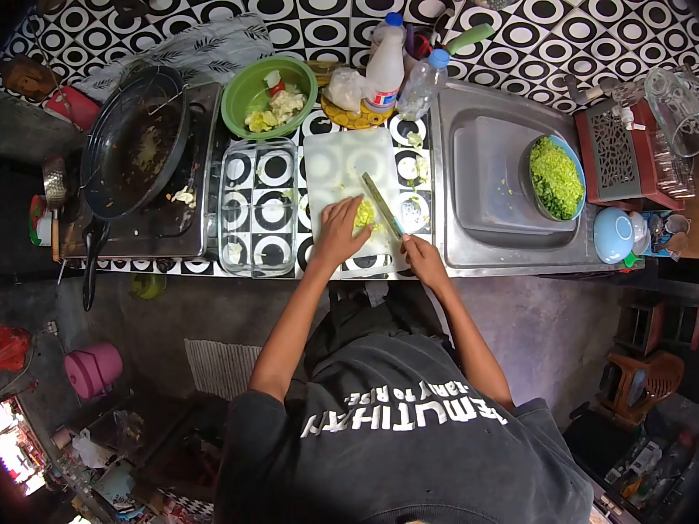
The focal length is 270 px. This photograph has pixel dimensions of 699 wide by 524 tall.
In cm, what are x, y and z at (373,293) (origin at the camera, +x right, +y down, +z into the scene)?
(12.2, 15.8, 135.7)

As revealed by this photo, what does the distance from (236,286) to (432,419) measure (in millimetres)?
1365

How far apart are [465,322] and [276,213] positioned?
0.436m

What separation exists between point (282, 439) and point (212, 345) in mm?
1404

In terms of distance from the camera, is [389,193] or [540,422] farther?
[389,193]

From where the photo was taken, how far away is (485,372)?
376 millimetres

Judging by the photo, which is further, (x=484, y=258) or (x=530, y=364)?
(x=530, y=364)

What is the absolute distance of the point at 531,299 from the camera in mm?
1443

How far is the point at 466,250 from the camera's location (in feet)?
1.918

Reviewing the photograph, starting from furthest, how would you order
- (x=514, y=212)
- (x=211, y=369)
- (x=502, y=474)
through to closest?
1. (x=211, y=369)
2. (x=514, y=212)
3. (x=502, y=474)

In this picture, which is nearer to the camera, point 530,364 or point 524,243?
point 524,243

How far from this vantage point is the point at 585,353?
1.564m

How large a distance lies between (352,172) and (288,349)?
38.4 cm

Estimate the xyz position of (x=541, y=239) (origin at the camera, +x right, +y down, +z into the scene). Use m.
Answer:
(0.520, -0.057, 0.592)

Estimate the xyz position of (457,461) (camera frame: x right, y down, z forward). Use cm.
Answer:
(8.8, 16.9, 16.5)

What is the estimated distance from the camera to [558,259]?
0.595 meters

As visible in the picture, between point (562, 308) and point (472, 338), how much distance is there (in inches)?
67.33

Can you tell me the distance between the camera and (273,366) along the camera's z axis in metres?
0.371

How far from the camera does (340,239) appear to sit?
507 millimetres

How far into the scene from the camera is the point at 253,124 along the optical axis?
433mm

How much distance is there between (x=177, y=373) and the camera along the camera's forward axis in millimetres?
1403

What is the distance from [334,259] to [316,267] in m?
0.038

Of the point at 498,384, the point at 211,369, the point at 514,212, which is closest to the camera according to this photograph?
the point at 498,384
